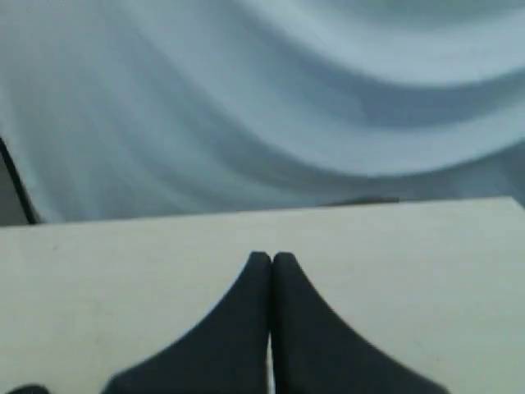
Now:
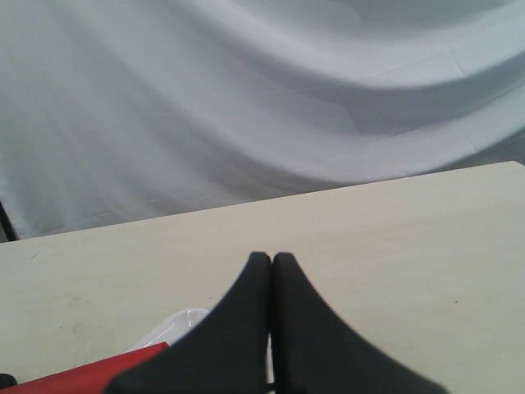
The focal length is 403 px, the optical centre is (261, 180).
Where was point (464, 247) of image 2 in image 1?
[454, 292]
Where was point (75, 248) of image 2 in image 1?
[92, 243]
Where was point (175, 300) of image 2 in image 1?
[186, 317]
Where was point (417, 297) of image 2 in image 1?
[405, 344]
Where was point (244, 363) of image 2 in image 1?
on the gripper
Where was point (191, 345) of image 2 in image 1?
on the gripper
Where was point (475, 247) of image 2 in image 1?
[463, 293]
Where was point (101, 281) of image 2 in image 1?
[117, 286]
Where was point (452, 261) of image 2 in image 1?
[441, 307]
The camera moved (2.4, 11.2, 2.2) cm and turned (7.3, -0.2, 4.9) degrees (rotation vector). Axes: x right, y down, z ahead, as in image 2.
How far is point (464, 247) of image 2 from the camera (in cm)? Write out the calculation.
Match in image 1: (454, 292)
Lens distortion: small
With the camera's turn undone = (454, 292) rotated by (-7.3, 0.2, -4.9) degrees = (476, 332)
Disparity in y = 332 − 247 = 85 px
Pixels from centre = 332 − 180 = 152 px
Depth = (focal length × move down − pixels from centre × move ahead) ÷ disparity = (403 × 11.2 − 152 × 2.2) ÷ 85 = (4513.6 − 334.4) ÷ 85 = 4179.2 ÷ 85 = 49.2 cm
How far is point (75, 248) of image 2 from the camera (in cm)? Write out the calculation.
Match in image 1: (92, 243)
Lens distortion: small
With the camera's turn undone = (92, 243) rotated by (-7.3, 0.2, -4.9) degrees = (97, 312)
Disparity in y = 312 − 248 = 64 px
Pixels from centre = 312 − 180 = 132 px
Depth = (focal length × move down − pixels from centre × move ahead) ÷ disparity = (403 × 11.2 − 132 × 2.2) ÷ 64 = (4513.6 − 290.4) ÷ 64 = 4223.2 ÷ 64 = 66.0 cm
